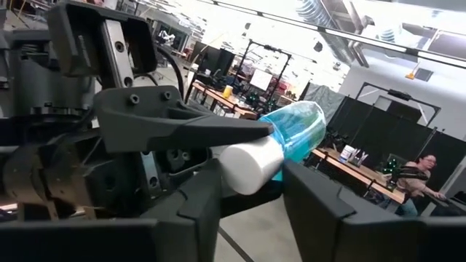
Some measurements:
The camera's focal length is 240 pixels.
hand lateral shift for the white cap at pixel [251, 160]	left by 3 millimetres
lens-to-white cap at pixel [251, 160] distance	93 millimetres
